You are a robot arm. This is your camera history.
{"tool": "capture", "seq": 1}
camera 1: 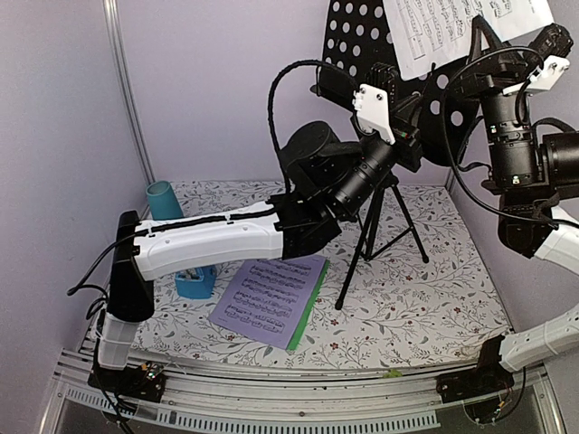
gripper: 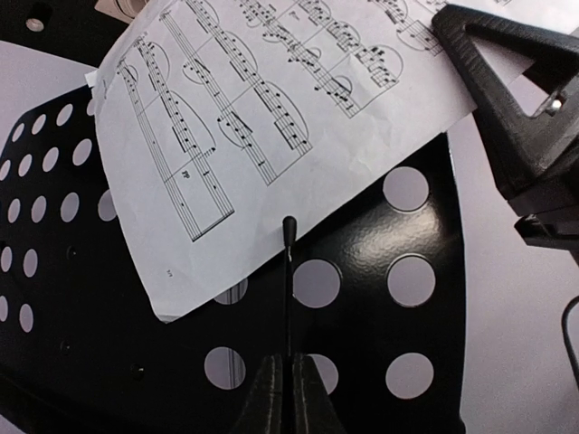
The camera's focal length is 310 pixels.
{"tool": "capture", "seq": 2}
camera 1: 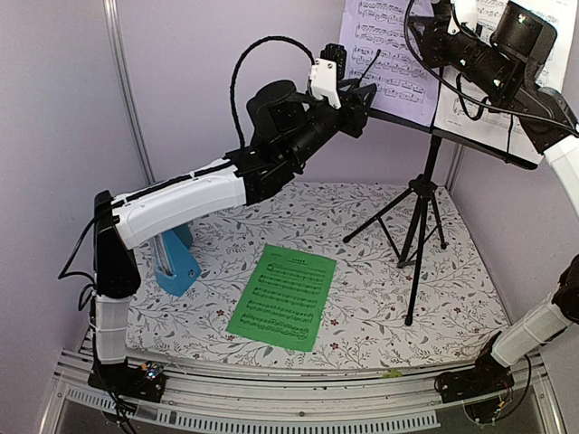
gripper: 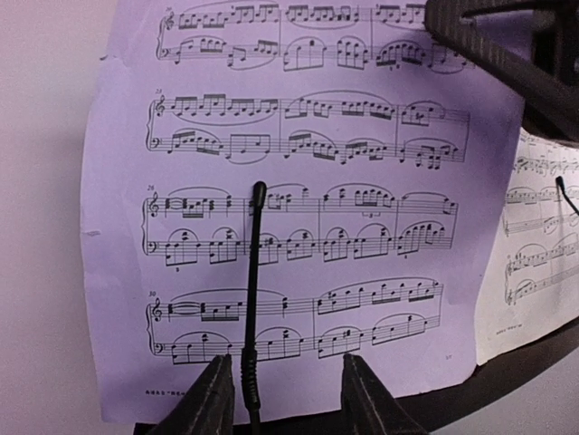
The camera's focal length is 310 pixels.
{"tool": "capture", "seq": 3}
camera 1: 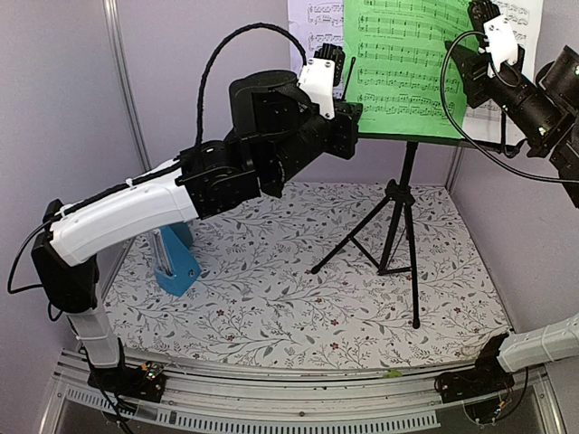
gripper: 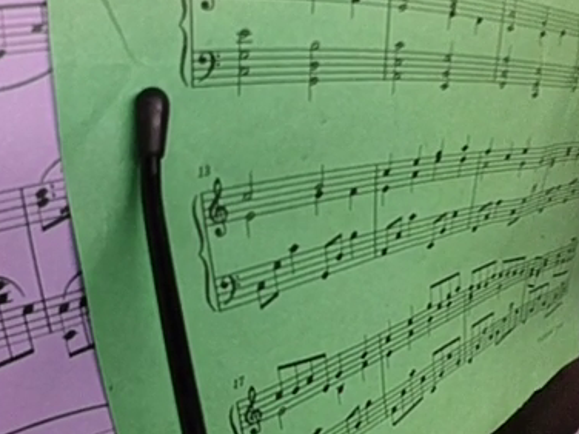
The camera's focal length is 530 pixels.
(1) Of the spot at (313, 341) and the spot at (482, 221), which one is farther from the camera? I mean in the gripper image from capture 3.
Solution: The spot at (482, 221) is the more distant one.
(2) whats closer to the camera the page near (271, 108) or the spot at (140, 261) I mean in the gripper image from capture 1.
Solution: That's the page near (271, 108).
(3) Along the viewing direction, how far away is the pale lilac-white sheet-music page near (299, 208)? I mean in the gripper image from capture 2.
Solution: Approximately 14.0 cm.
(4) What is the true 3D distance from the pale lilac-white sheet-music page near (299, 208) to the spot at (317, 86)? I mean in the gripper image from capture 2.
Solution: Roughly 5.8 cm.
